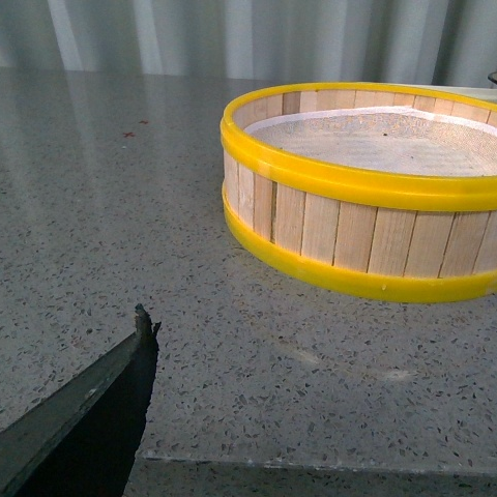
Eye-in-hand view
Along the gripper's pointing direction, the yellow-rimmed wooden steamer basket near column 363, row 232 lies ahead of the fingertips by 4 inches.
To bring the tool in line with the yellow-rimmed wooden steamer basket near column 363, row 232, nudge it right.
